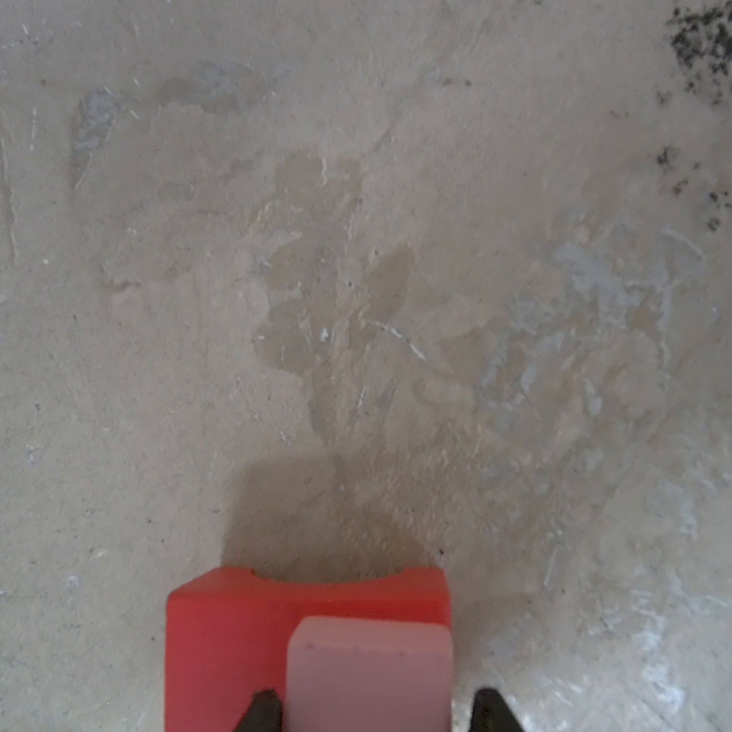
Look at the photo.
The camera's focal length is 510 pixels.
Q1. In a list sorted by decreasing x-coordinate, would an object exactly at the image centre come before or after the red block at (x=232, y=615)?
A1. Before.

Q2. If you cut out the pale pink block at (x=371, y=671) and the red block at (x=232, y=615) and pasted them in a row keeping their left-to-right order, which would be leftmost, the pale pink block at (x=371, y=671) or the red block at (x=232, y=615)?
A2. The red block.

